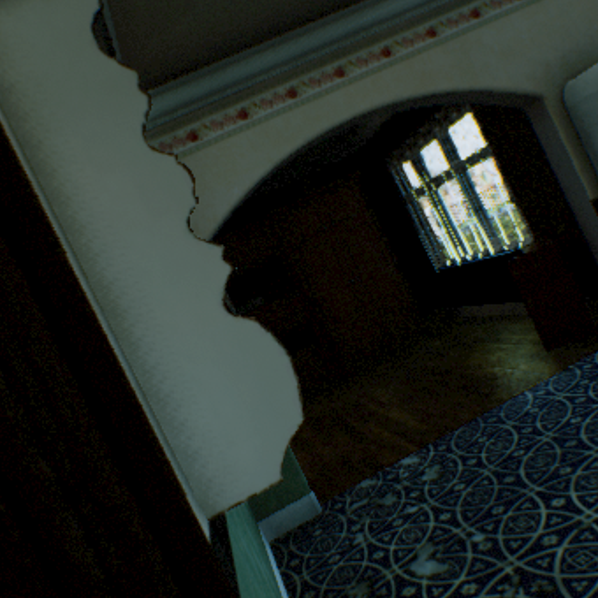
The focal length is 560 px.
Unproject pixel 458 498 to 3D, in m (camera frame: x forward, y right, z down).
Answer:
(3.38, 0.93, 1.19)

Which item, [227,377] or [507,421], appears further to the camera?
[507,421]

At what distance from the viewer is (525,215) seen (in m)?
5.90

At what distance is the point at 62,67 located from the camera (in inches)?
57.4

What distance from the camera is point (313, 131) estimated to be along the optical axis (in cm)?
420

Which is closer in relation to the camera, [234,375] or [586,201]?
[234,375]

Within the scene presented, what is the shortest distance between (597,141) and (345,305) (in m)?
4.22

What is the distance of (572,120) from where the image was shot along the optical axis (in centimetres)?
454

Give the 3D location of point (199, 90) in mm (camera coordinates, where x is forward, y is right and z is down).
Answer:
(3987, -718, -1475)

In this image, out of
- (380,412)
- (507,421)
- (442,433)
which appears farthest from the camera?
(380,412)

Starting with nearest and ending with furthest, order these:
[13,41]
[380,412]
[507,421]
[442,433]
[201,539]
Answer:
[201,539], [13,41], [507,421], [442,433], [380,412]

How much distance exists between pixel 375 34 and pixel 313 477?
359 centimetres

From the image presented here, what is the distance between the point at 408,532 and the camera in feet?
10.7

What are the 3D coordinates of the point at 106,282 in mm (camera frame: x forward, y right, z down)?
(1449, -508, -42)

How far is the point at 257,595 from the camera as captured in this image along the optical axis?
177cm

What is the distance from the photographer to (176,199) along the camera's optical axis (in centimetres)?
150

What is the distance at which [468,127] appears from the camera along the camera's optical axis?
69.0 meters

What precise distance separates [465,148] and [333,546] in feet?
236

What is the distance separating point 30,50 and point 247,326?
0.92 m

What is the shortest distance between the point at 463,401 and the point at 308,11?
10.9 ft

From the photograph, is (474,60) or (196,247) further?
(474,60)

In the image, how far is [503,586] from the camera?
8.13 feet

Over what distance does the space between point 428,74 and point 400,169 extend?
229 feet
